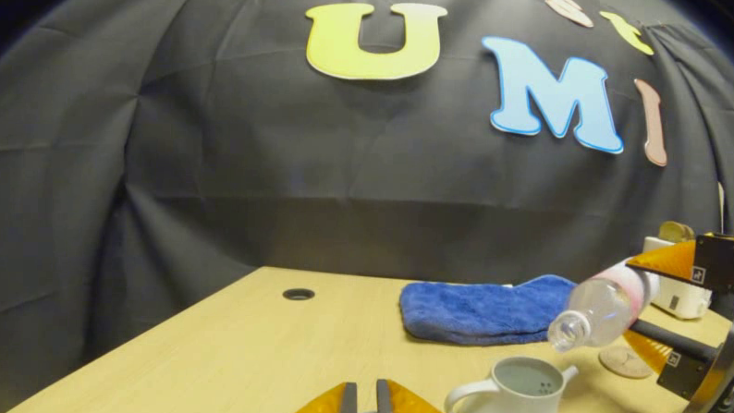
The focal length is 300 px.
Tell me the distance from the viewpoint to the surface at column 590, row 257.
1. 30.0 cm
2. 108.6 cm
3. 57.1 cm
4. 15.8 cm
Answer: 3. 57.1 cm
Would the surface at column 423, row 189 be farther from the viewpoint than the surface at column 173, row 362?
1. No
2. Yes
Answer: 2. Yes
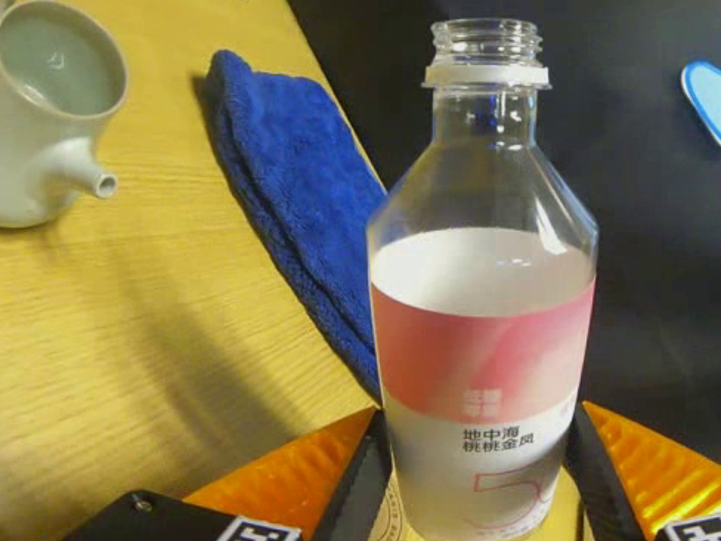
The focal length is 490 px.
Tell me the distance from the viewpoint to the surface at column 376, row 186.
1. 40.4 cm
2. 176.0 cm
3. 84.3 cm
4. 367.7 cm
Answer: 1. 40.4 cm
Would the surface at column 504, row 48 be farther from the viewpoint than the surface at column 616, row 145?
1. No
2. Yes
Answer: 1. No
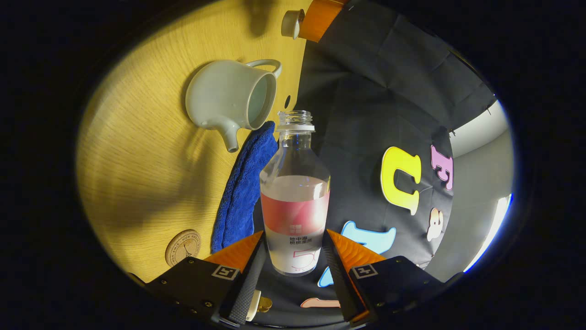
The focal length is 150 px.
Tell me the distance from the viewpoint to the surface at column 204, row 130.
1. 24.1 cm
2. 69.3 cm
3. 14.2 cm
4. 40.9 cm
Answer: 3. 14.2 cm
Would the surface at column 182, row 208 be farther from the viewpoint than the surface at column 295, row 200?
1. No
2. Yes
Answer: 2. Yes
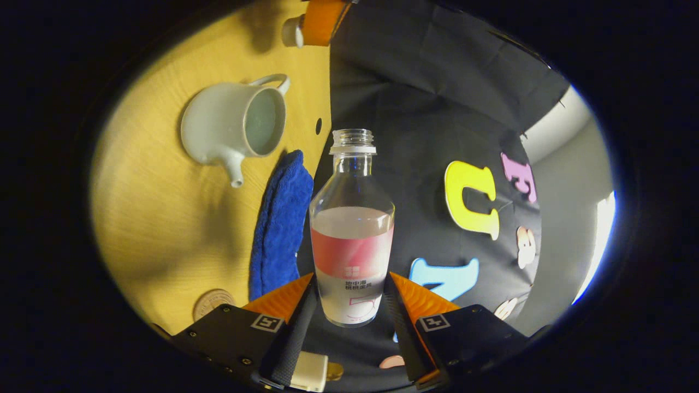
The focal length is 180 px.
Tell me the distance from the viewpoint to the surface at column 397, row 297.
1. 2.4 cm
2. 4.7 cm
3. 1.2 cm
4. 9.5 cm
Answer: 4. 9.5 cm
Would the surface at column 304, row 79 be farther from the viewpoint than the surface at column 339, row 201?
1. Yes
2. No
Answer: 1. Yes
